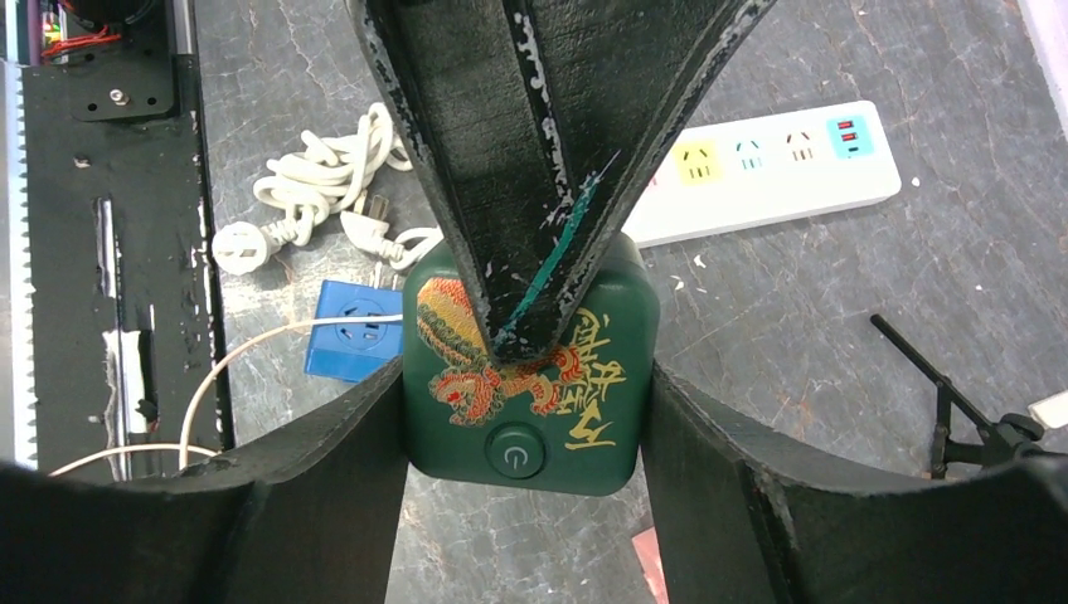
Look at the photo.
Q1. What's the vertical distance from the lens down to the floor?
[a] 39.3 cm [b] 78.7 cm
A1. a

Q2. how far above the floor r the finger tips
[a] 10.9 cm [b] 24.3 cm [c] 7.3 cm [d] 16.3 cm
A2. b

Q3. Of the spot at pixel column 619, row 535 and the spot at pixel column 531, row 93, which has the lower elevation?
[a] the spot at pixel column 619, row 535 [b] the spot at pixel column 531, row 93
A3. a

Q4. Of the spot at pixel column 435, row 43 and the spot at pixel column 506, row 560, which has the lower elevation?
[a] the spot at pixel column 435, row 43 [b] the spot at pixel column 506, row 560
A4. b

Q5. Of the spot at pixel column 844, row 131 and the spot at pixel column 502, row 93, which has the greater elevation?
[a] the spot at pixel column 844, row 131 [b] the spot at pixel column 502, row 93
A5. b

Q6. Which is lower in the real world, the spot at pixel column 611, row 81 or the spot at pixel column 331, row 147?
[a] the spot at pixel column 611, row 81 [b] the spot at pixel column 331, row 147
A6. b

